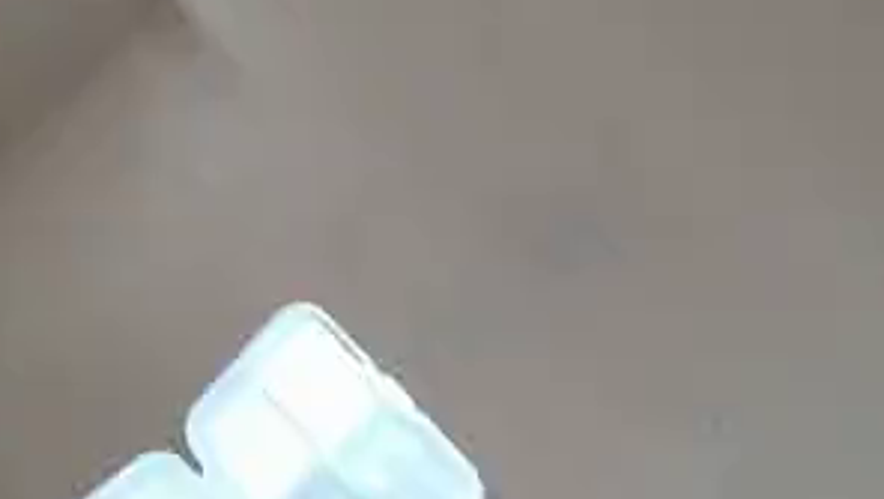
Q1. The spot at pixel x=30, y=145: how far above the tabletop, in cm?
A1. Relative to the tabletop, the height of the spot at pixel x=30, y=145 is 0.0 centimetres.

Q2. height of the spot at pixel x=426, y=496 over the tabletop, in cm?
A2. Relative to the tabletop, the height of the spot at pixel x=426, y=496 is 2.4 centimetres.

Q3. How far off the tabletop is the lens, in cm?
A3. The lens's height over the tabletop is 41.8 centimetres.

